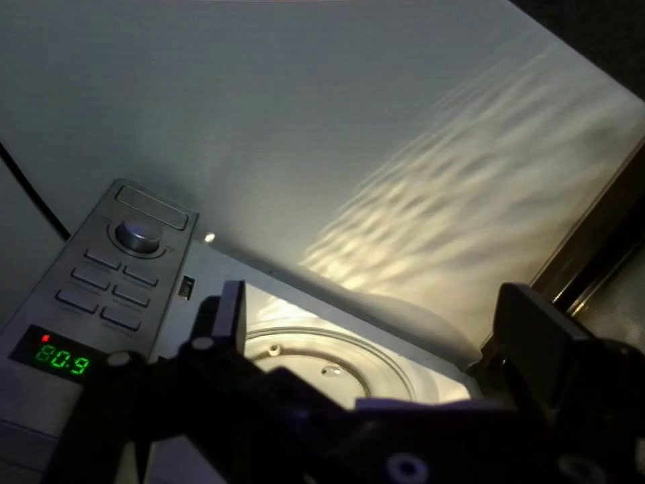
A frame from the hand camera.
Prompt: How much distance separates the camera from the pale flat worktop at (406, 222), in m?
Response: Approx. 0.450 m

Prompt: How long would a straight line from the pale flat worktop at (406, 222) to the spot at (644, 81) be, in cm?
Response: Approx. 21.4 cm

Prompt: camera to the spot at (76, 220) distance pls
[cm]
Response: Approx. 42.1 cm

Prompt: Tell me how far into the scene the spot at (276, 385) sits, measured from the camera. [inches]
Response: Approx. 3.7 in

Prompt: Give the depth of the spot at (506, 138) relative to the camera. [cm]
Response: Approx. 41.0 cm

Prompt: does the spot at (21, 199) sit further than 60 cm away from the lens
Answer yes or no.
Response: No

